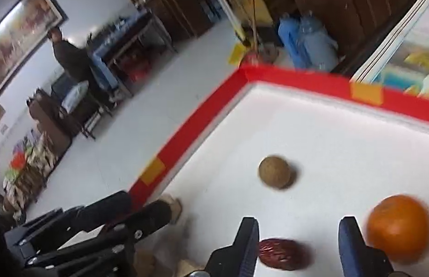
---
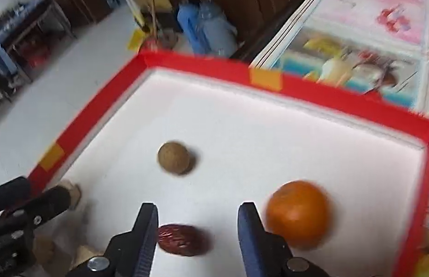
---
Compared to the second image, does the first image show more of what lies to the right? no
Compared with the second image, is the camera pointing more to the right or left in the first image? left
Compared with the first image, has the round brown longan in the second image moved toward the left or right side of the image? left
